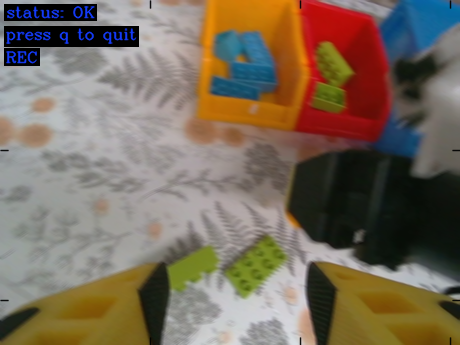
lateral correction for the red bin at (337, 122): Right by 13 cm
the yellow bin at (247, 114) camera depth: 33 cm
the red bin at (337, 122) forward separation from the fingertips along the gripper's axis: 27 cm
